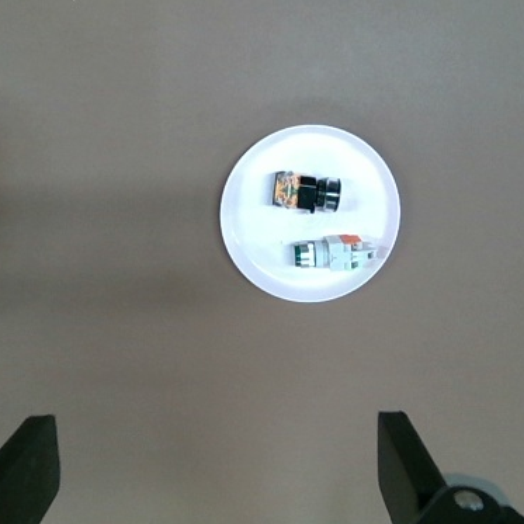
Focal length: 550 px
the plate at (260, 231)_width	19 centimetres
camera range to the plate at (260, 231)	57 centimetres
